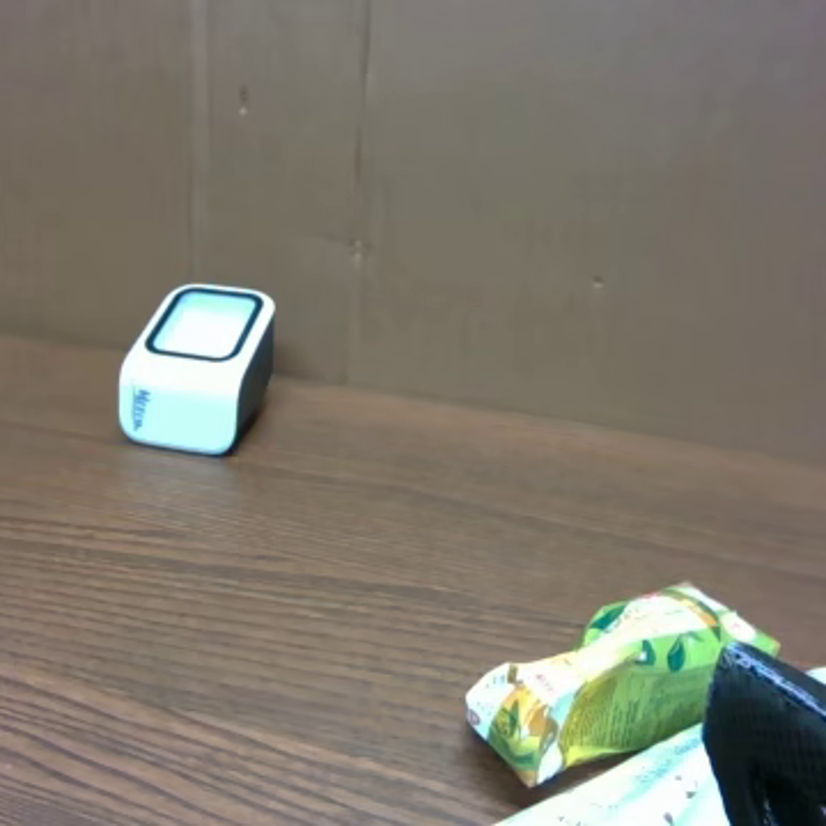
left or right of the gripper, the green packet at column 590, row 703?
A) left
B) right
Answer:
B)
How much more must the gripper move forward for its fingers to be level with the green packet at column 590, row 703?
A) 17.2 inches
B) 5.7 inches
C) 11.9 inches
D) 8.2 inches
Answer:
B)
